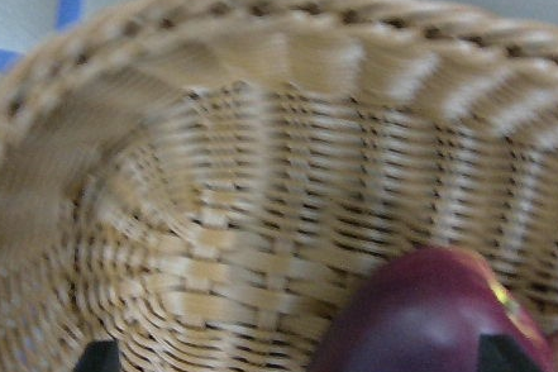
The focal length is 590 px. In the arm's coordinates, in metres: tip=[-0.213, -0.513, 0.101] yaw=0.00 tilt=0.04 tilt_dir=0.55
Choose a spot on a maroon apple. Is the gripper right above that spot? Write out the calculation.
Maroon apple: at (414, 353)
Where the gripper would land: (274, 254)
Gap right in the picture: about 0.043 m
Gap up in the picture: about -0.019 m
Picture right, in the arm's axes = (cos(yaw), sin(yaw)) = (cos(0.00), sin(0.00)) = (1.000, 0.000)
Picture up, in the arm's axes = (-sin(yaw), cos(yaw)) = (0.000, 1.000)
Move = gap right * picture right + gap up * picture up = 0.043 * (1.000, 0.000) + (-0.019) * (0.000, 1.000) = (0.043, -0.019) m
New position = tip + move = (-0.213, -0.513) + (0.043, -0.019) = (-0.170, -0.532) m
Distance to move = sqrt(0.043^2 + (-0.019)^2) = 0.047 m
Lined up (within 0.02 m)? 0.047 >= 0.02, so no
